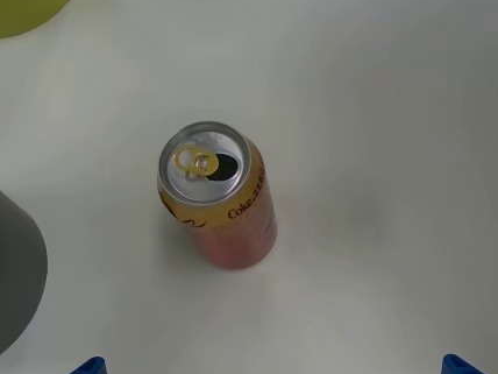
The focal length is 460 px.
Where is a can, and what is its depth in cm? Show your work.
Location: (220, 185)
Edges: (184, 224), (262, 162)
Size in pixels = sqrt((262 - 184)^2 + (224 - 162)^2) = 100 px
Real size: about 5.9 cm
Distance from the camera = focal length * real size / size in pixels = 460 * 5.9 / 100 = 27.1 cm
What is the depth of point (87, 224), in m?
0.391
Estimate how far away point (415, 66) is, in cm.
41.5
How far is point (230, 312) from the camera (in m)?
0.356
